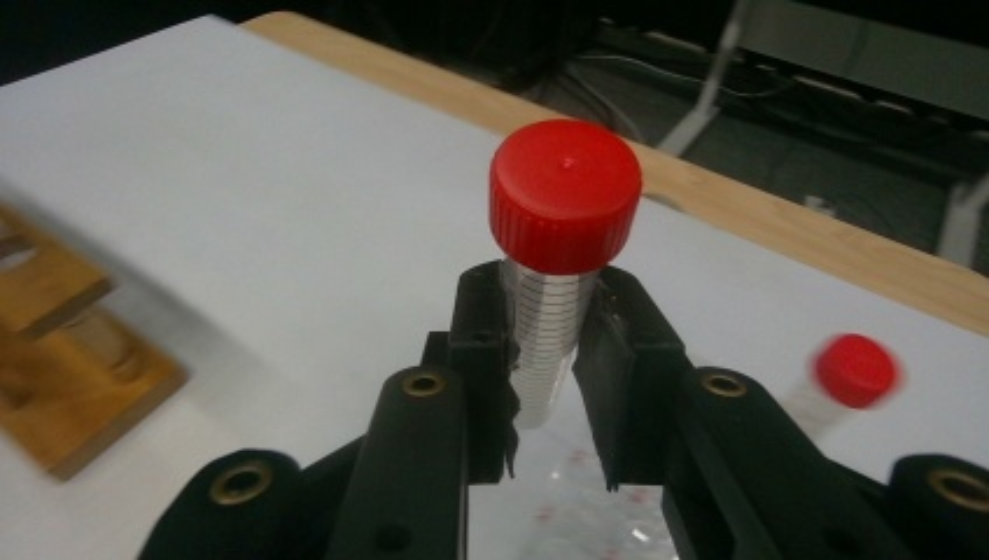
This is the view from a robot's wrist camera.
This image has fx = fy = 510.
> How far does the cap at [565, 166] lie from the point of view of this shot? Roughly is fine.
6 centimeters
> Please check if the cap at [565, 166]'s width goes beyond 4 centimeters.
Nope
